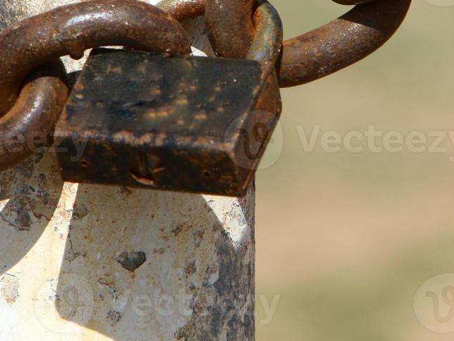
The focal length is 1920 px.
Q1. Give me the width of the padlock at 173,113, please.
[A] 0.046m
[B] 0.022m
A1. [A] 0.046m

